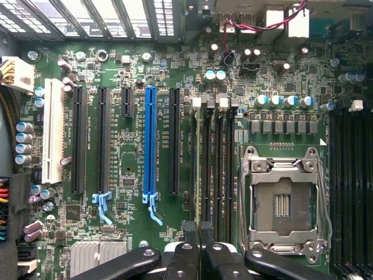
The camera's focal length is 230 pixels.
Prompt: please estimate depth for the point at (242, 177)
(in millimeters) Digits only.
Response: 201

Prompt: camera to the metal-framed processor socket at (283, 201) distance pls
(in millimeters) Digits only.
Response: 202

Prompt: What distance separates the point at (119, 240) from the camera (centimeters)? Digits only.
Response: 19.9

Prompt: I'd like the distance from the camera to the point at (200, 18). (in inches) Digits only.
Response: 7.5

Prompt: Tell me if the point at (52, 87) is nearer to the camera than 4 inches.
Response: Nope

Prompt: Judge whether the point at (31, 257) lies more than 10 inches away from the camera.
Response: Nope

